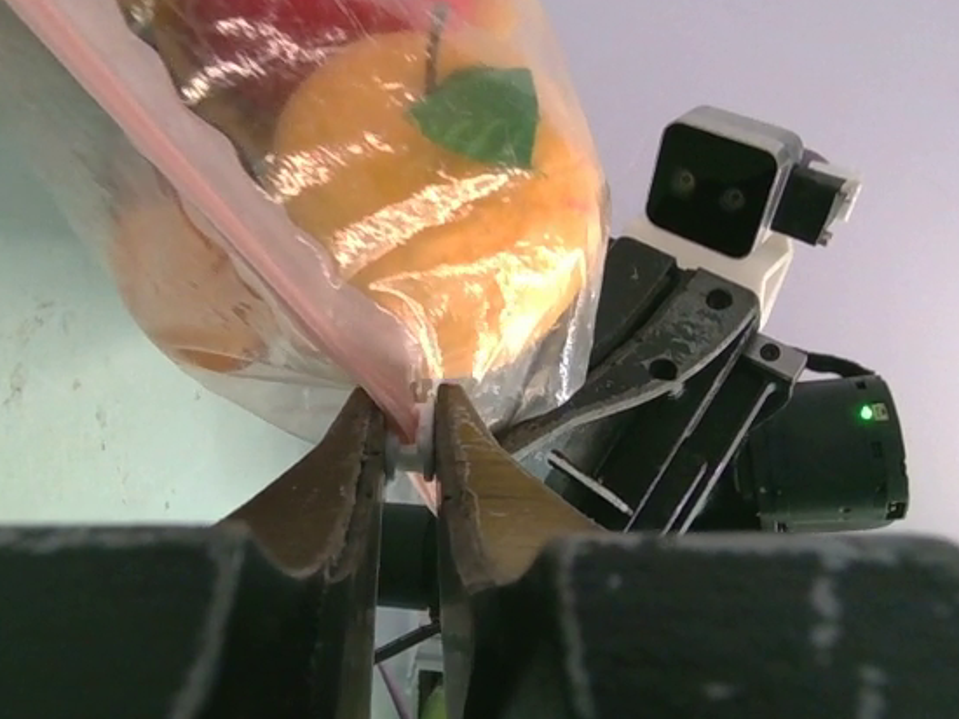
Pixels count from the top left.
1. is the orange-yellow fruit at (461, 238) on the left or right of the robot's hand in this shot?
right
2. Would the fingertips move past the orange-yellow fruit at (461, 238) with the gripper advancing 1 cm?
No
